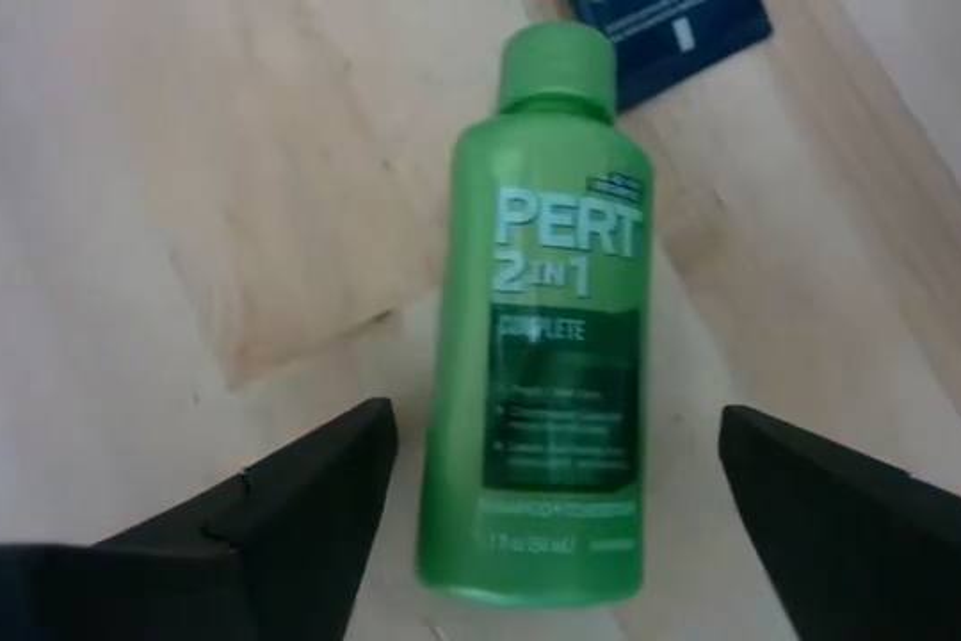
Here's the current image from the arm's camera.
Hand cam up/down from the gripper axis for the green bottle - Up
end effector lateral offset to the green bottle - Left by 0.2 inches
